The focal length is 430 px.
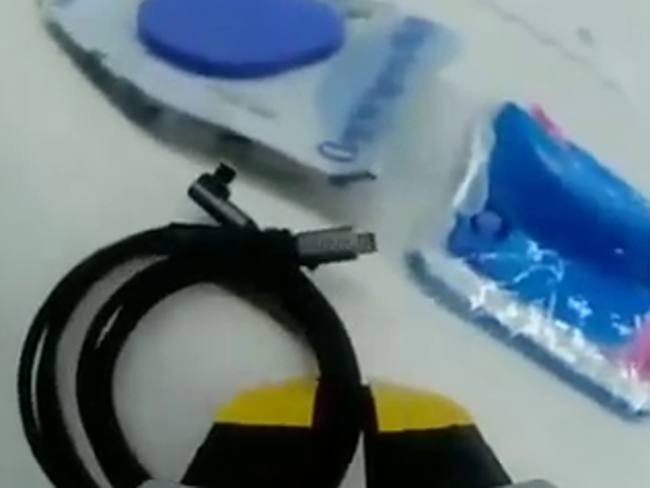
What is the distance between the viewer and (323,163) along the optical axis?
0.14 meters

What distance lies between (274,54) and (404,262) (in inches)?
3.94

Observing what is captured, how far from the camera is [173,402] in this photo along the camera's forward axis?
0.12 metres

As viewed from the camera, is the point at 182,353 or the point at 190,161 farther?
the point at 190,161

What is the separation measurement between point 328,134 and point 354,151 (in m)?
0.01

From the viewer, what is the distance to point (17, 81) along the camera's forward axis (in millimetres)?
167

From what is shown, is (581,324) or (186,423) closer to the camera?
(186,423)

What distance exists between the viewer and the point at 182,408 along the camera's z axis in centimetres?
12.5

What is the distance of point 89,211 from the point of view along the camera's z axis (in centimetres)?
14.7

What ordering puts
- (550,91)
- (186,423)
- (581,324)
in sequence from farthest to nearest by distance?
(550,91), (581,324), (186,423)

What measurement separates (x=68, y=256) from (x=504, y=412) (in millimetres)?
163

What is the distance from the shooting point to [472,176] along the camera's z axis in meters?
0.14

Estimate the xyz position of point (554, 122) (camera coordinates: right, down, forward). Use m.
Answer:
(0.119, -0.060, 0.197)

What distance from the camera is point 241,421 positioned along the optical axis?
0.09 meters

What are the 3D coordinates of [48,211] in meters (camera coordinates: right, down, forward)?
(-0.107, -0.010, 0.144)

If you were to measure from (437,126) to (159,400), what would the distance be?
156 millimetres

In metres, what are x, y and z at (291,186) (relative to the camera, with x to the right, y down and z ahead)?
(-0.013, -0.021, 0.162)

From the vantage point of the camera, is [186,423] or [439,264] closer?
[186,423]

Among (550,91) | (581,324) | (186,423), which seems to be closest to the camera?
(186,423)

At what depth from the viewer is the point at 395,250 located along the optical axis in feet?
0.51

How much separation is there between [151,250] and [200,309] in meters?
0.03

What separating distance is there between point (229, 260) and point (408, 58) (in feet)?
0.34

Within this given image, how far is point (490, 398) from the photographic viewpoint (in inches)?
5.40
